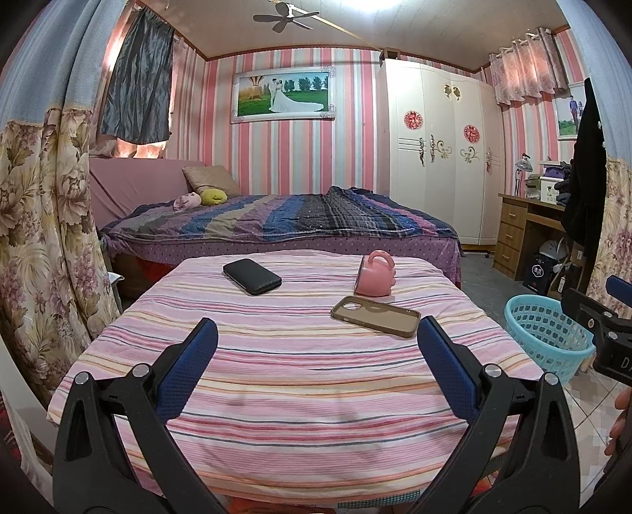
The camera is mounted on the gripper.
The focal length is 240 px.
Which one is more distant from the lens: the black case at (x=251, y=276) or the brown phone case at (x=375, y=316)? black case
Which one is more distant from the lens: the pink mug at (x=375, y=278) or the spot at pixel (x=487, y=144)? spot at pixel (x=487, y=144)
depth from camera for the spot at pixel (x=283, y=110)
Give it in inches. 106.3
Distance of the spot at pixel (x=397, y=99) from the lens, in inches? 83.1
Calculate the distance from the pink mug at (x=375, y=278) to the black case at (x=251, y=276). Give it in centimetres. 26.9
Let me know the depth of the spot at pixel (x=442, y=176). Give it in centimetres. 230.8
